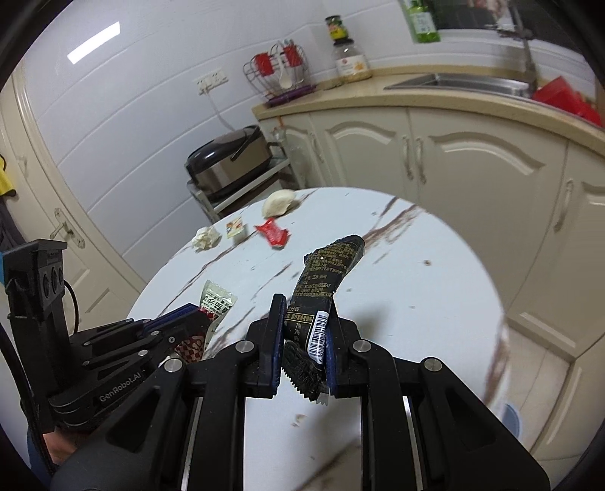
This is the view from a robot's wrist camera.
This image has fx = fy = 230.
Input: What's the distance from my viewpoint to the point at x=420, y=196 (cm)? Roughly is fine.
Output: 65 cm
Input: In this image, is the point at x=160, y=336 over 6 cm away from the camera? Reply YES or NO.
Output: YES
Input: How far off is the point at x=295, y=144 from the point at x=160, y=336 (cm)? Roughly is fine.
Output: 102 cm
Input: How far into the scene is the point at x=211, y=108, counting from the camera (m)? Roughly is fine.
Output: 0.94 m
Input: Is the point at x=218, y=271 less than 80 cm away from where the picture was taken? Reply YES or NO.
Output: YES
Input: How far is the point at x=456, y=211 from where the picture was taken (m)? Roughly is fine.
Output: 0.57 m
